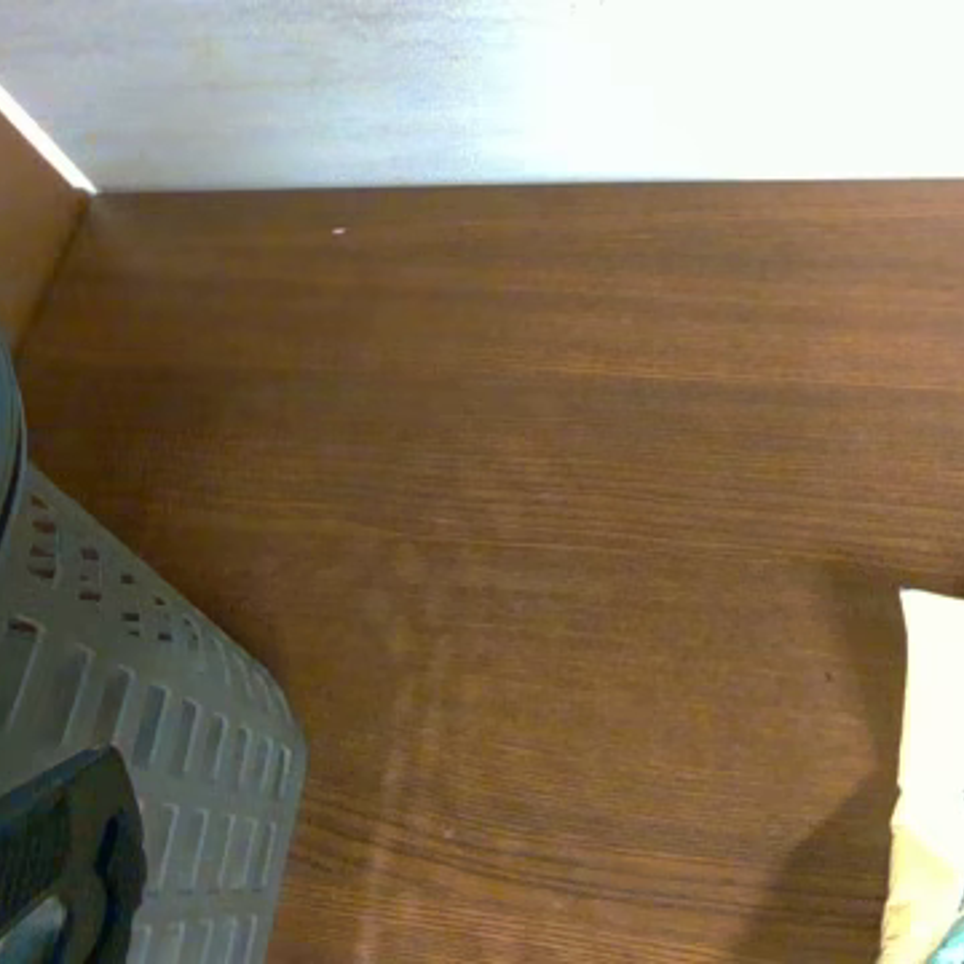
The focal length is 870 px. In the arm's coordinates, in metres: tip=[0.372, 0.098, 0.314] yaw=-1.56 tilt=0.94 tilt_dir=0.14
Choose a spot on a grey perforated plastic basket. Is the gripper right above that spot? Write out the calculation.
Grey perforated plastic basket: pixel (12, 652)
Going straight down, the gripper lands at: (691, 894)
Gap right in the picture ~ -0.156 m
Gap up in the picture ~ 0.047 m
Picture right, in the arm's axes = (cos(yaw), sin(yaw)) = (cos(-1.56), sin(-1.56)) = (0.011, -1.000)
Picture up, in the arm's axes = (-sin(yaw), cos(yaw)) = (1.000, 0.011)
Move = gap right * picture right + gap up * picture up = -0.156 * (0.011, -1.000) + 0.047 * (1.000, 0.011) = (0.045, 0.157) m
New position = tip + move = (0.372, 0.098) + (0.045, 0.157) = (0.417, 0.255) m
Distance to move = sqrt(0.045**2 + 0.157**2) = 0.163 m
Lined up (within 0.02 m)? 0.163 >= 0.02, so no
